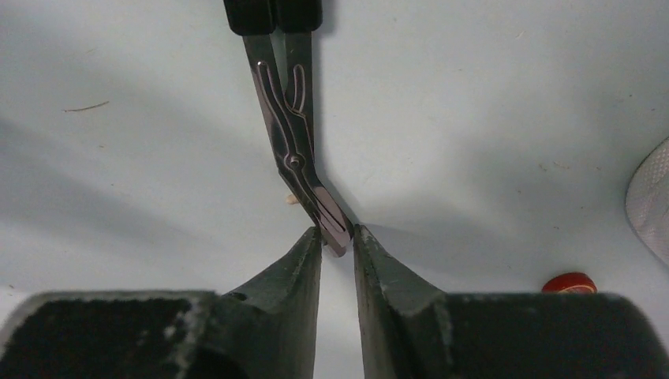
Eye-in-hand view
The point at (32, 285) farther than the point at (260, 285) by?
A) 3.2 inches B) 2.0 inches
-> A
The point at (355, 347) farther than the point at (373, 66) by?
A) 4.3 inches B) 1.2 inches C) 2.3 inches D) 0.6 inches
-> A
The point at (567, 130) farther than the point at (81, 78) by?
-> 0.8 inches
So how far away from us is the point at (135, 173) in this picture?
A) 4.9 inches B) 8.4 inches
-> A
How far is it from the point at (373, 66) over to the point at (260, 285)?
A) 4.0 inches B) 2.9 inches
-> B
